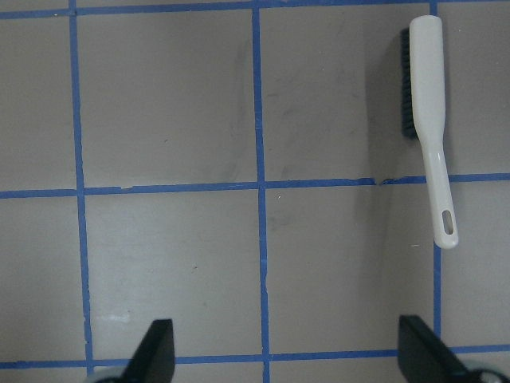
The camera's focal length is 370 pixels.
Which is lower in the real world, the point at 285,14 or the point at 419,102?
the point at 285,14
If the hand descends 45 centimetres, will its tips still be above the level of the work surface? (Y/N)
N
